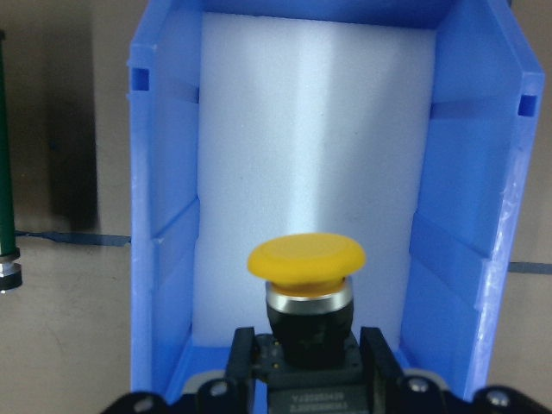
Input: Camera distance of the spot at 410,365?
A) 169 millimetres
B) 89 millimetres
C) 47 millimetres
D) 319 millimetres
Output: D
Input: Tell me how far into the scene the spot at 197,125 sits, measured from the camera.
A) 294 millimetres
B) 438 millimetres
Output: A
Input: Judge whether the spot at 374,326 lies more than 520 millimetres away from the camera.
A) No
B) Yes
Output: A
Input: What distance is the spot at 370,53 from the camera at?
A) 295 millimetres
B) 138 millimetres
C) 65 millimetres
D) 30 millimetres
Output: A
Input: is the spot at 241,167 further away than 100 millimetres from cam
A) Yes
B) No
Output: A
